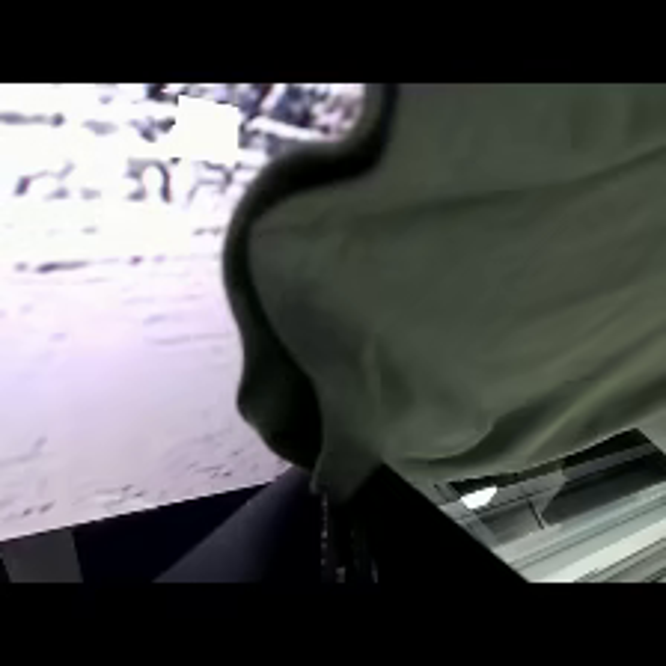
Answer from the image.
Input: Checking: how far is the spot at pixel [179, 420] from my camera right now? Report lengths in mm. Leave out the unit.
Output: 148
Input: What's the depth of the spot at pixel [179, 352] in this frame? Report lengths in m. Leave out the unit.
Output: 0.136
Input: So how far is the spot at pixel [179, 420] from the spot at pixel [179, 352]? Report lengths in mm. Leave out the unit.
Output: 19
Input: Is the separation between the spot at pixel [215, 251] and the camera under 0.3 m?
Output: yes
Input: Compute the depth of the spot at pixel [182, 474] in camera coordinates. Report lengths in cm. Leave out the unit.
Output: 16.0
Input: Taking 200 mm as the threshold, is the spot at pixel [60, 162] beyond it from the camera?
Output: no
